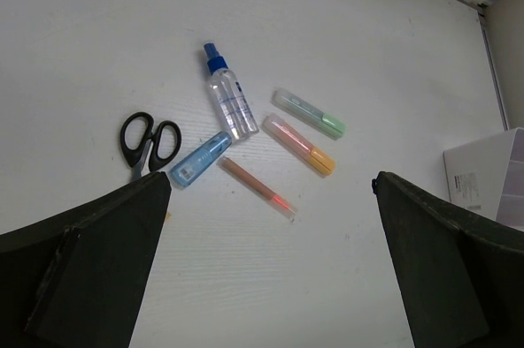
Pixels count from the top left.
How far are the tips of the gripper jaws from the blue marker near x=199, y=160?
25.9 centimeters

Determine whether the scissors is within 20 centimeters of the end-effector fingertips. Yes or no?
No

Is the separation between the blue-capped bottle near x=233, y=109 and the tool tip below 10 centimeters? Yes or no?
No

